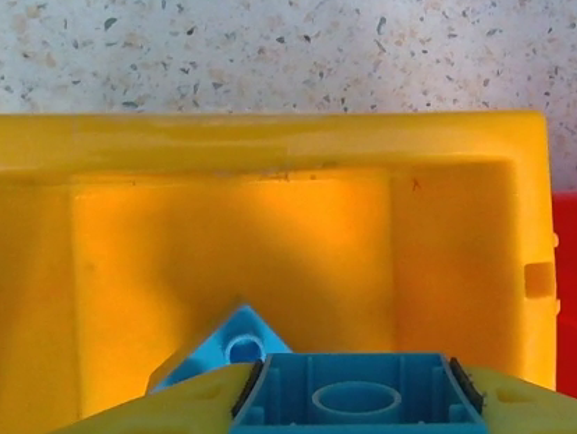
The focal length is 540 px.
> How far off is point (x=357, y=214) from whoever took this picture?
17.6 cm.
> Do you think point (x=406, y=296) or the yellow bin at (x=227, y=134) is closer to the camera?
The yellow bin at (x=227, y=134).
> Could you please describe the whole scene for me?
A yellow plastic bin sits on a pale speckled surface, with something red partly visible at the right edge. Two yellow-green gripper fingers hold a hollow blue plastic piece at the bottom of the view. Another blue piece lies in the bin just behind it.
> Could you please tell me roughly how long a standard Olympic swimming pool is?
50 metres
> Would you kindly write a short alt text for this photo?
A gripper holds a blue plastic piece above a yellow bin with another blue piece inside.
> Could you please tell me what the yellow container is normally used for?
It is normally used for holding and sorting small items or parts.
